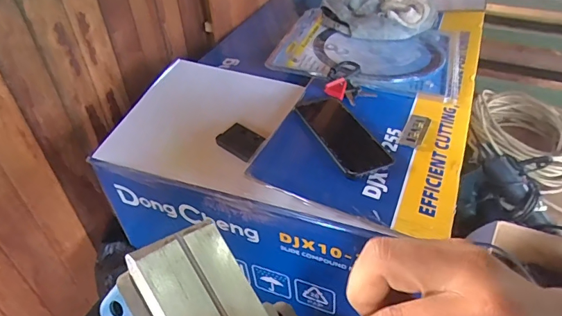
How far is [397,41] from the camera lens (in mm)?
831

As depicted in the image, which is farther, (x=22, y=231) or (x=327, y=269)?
(x=22, y=231)

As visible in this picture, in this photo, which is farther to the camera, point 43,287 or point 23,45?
point 43,287

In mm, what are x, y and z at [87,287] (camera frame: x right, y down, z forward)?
(-403, 270, 860)

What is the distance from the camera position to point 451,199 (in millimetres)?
518

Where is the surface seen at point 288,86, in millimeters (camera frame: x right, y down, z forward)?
(13, -125, 718)

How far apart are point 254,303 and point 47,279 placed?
26.54 inches

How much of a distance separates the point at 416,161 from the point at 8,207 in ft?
2.059

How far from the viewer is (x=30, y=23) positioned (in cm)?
60.2

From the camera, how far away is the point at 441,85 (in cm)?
71.0

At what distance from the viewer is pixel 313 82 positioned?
2.299ft

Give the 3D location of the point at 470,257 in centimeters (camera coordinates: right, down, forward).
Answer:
(9.3, 4.9, 20.3)

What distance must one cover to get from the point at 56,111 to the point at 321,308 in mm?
538

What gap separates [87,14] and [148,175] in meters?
0.301

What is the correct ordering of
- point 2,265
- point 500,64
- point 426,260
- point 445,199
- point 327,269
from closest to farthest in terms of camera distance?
point 426,260, point 445,199, point 327,269, point 2,265, point 500,64

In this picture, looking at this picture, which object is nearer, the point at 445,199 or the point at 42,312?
the point at 445,199

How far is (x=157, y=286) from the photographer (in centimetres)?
20.3

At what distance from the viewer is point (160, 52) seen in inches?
34.10

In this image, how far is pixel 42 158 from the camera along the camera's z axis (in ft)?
2.241

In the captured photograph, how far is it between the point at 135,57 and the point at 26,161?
0.282 meters

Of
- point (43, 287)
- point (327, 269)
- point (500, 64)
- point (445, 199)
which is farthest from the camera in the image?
point (500, 64)

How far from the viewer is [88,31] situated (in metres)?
0.696

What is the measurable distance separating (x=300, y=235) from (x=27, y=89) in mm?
466
